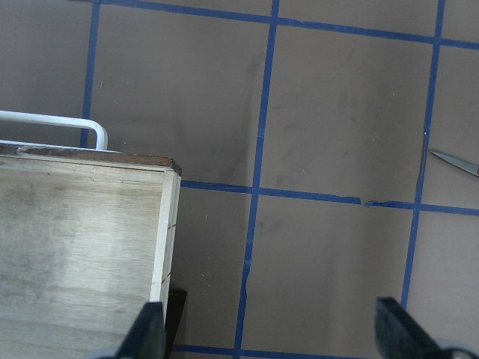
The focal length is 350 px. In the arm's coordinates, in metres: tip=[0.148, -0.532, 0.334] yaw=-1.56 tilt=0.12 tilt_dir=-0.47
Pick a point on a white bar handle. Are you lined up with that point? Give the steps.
White bar handle: at (5, 115)
Spot straight below the gripper: (239, 221)
Gap right in the image ≈ -0.233 m
Gap up in the image ≈ 0.128 m
Image right, in the arm's axes = (cos(yaw), sin(yaw)) = (cos(-1.56), sin(-1.56)) = (0.011, -1.000)
Image up, in the arm's axes = (-sin(yaw), cos(yaw)) = (1.000, 0.011)
Move = gap right × image right + gap up × image up = -0.233 × (0.011, -1.000) + 0.128 × (1.000, 0.011) = (0.125, 0.234) m
Goal = tip + move = (0.148, -0.532) + (0.125, 0.234) = (0.273, -0.298) m
Length of the move = √(0.125² + 0.234²) = 0.265 m
Lined up (within 0.02 m)? 0.265 ≥ 0.02, so no
